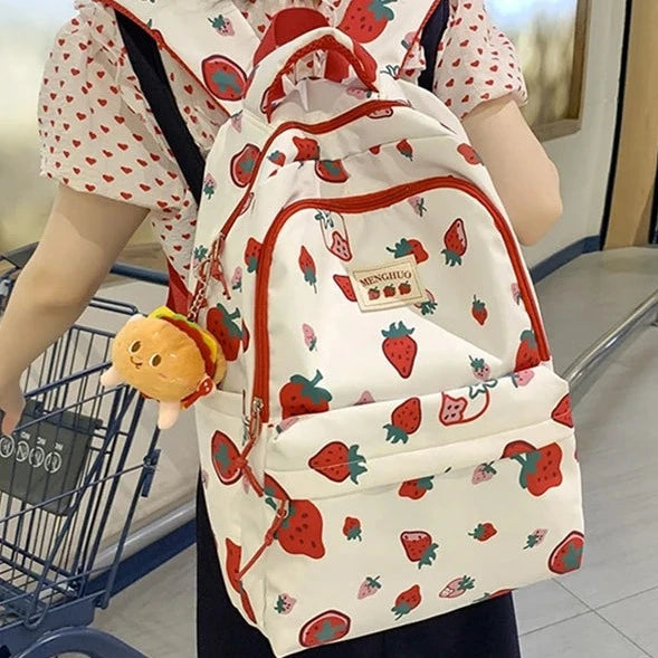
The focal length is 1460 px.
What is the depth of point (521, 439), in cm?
110.6
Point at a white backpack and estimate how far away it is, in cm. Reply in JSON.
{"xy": [370, 362], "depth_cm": 104.7}
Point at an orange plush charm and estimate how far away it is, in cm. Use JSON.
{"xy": [165, 362], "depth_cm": 104.4}
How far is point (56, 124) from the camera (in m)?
1.093
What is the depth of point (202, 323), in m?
1.091
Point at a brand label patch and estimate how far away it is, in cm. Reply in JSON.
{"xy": [388, 285], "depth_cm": 106.6}
